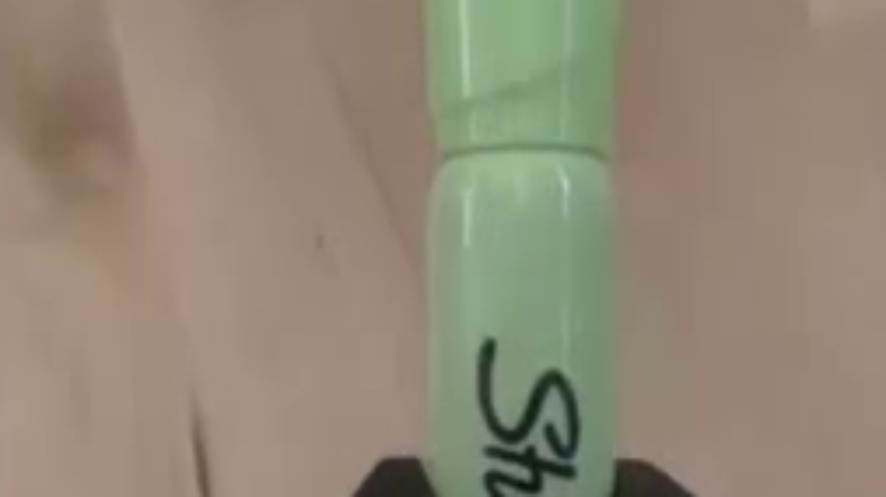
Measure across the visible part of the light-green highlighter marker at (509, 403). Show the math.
Actual span: about 1.5 cm
Edge pixels: (430, 403), (613, 405)
Span in the image = sqrt((613 - 430)^2 + (405 - 403)^2) = 183 px
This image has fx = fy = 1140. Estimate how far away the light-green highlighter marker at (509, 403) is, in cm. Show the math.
Distance from the camera = focal length * actual span / span in the image = 1140 * 1.5 / 183 = 9.3 cm
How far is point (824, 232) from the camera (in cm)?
21.2
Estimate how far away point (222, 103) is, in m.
0.253
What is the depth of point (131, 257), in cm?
24.9
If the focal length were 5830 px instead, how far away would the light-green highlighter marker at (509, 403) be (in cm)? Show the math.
Distance from the camera = focal length * actual span / span in the image = 5830 * 1.5 / 183 = 47.8 cm
